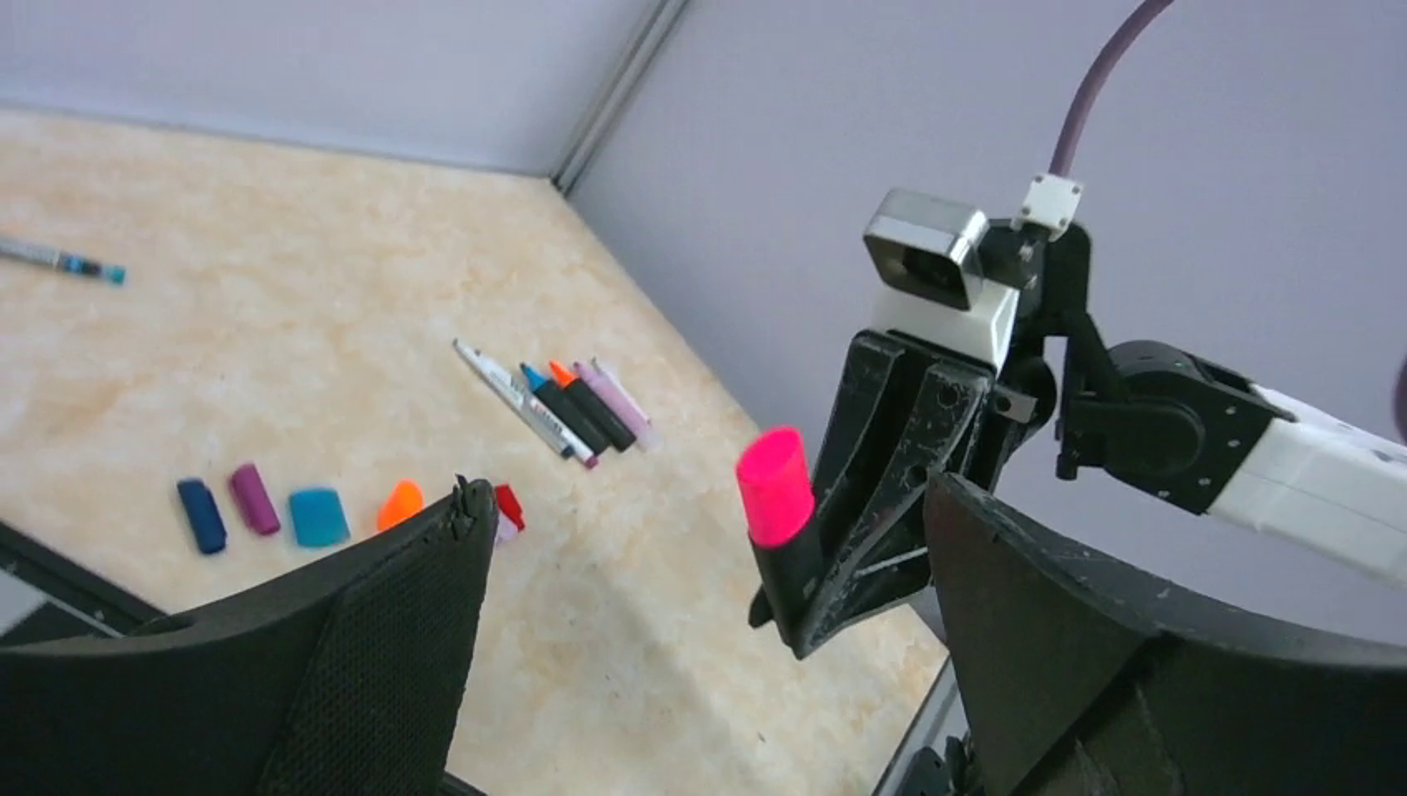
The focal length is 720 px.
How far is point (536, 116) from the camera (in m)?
0.830
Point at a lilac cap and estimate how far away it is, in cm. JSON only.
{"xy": [246, 485], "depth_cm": 38.3}
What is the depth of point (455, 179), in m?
0.746
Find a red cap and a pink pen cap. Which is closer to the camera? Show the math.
Red cap: at (774, 476), depth ≈ 21.8 cm
Pink pen cap: at (598, 380), depth ≈ 63.8 cm
Comparison: 21.8 < 63.8
Answer: red cap
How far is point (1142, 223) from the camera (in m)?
0.629
